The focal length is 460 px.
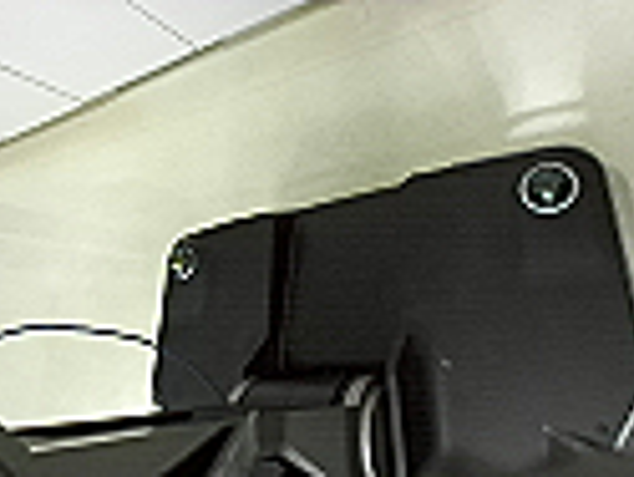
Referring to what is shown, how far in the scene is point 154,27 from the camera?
102.7 centimetres

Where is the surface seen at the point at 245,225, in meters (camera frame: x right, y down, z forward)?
(-0.107, -0.019, 0.701)

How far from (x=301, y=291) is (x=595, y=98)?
556mm

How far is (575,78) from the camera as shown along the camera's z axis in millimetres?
737

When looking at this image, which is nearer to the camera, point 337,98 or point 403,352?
point 403,352

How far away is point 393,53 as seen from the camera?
3.021 feet

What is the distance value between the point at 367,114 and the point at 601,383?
665mm

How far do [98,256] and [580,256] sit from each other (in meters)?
1.252

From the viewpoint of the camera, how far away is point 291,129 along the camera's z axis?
1.025 metres

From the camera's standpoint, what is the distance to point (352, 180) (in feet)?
3.031

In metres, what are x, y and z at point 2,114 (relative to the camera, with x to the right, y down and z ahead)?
(-0.983, -0.390, 1.456)

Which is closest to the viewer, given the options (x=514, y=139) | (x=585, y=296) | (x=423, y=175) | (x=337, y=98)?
(x=585, y=296)

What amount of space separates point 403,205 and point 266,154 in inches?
22.36

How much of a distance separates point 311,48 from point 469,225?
697 mm

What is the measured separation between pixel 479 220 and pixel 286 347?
0.307 m

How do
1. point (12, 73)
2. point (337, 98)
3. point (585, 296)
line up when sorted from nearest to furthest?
point (585, 296) → point (337, 98) → point (12, 73)

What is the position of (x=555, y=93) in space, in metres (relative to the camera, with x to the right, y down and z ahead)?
(0.396, -0.241, 0.750)

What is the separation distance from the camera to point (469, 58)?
0.838 metres

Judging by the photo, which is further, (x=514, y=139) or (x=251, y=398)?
(x=514, y=139)

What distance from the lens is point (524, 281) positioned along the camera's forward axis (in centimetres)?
46.2

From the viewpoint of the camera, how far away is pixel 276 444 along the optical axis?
37.2 cm

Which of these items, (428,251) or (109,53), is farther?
(109,53)

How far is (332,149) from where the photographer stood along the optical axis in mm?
960
